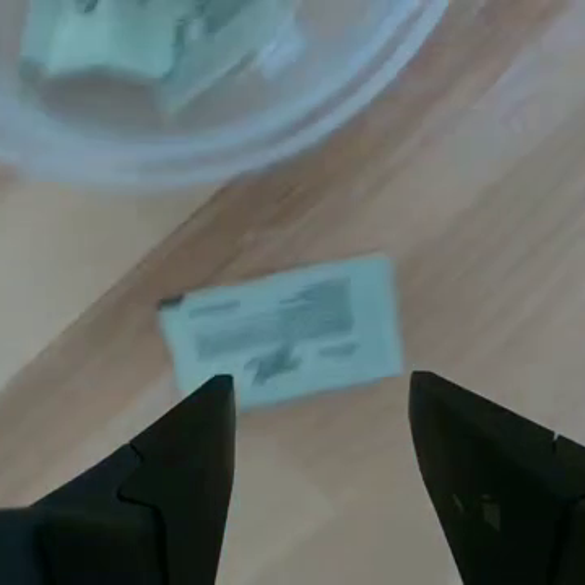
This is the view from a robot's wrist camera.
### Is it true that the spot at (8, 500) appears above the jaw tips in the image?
No.

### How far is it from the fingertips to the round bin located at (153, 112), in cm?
7.8 cm from the fingertips.

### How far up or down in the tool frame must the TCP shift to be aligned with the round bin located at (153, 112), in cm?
It's 5.4 cm up in the gripper's frame.

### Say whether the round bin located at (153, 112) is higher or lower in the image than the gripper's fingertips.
The round bin located at (153, 112) is higher in the image.

